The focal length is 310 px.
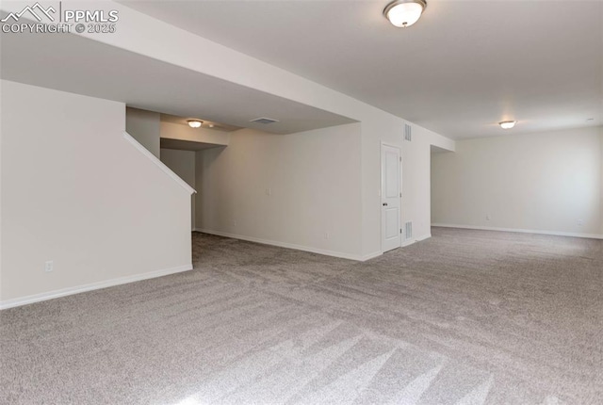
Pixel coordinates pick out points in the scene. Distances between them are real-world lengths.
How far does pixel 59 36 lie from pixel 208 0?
110 centimetres

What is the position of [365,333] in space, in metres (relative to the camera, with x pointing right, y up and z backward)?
(0.51, -1.06, -2.54)

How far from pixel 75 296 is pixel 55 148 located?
64.5 inches

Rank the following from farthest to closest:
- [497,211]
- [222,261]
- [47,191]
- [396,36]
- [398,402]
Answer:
1. [497,211]
2. [222,261]
3. [47,191]
4. [396,36]
5. [398,402]

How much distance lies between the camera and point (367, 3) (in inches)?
93.1

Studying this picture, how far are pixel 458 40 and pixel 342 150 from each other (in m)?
2.61

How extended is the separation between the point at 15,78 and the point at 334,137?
413 cm

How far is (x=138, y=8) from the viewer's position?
8.13 feet

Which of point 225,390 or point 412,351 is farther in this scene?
point 412,351

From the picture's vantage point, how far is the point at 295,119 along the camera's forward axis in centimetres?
482

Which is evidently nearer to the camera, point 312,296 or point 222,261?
point 312,296

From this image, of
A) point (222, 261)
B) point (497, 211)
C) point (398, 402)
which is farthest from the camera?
point (497, 211)

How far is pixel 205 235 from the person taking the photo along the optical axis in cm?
773

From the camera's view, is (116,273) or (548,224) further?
(548,224)

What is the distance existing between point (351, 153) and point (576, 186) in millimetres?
5895

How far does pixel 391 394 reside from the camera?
5.90ft

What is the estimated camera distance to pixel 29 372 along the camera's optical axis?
201 cm

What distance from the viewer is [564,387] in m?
1.83

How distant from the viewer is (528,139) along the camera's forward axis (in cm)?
786

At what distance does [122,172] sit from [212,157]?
4.15 m

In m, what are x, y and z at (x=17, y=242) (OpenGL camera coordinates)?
(-2.90, -0.41, -3.21)

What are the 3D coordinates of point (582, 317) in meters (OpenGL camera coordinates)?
(2.50, -1.03, -2.79)

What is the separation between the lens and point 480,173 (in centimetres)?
861
